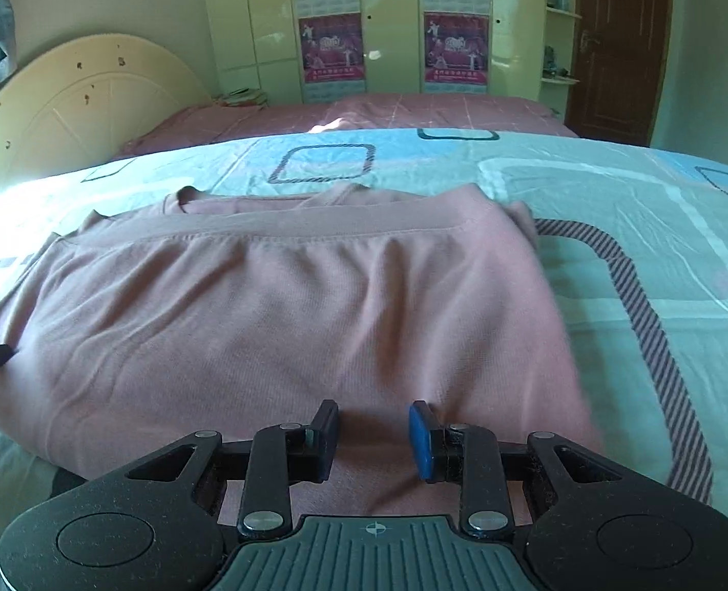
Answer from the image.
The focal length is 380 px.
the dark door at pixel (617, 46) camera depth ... 192.0 centimeters
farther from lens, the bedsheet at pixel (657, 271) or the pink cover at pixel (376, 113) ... The pink cover
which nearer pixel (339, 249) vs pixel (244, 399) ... Pixel (244, 399)
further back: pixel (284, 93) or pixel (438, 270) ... Pixel (284, 93)
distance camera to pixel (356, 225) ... 28.4 centimeters
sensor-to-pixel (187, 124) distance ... 162.3 centimeters
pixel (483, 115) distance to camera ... 129.0 centimeters
